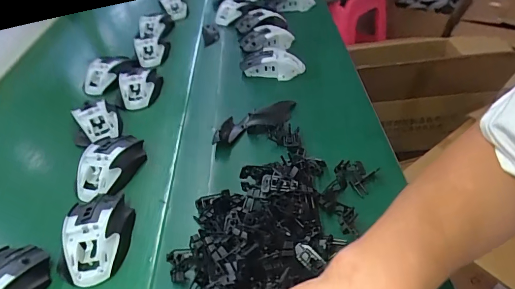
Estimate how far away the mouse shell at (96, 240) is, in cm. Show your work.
Opposite edges: (97, 197), (96, 285)
Real size ≈ 10.0 cm
Size in pixels = sqrt((97 - 96)^2 + (285 - 197)^2) = 88 px
Focal length ≈ 370 px
Distance from the camera = focal length * real size / size in pixels = 370 * 10.0 / 88 = 42.0 cm
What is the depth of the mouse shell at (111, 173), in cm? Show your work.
Opposite edges: (78, 162), (145, 161)
Real size ≈ 9.1 cm
Size in pixels = sqrt((145 - 78)^2 + (162 - 161)^2) = 67 px
Distance from the camera = focal length * real size / size in pixels = 370 * 9.1 / 67 = 50.3 cm
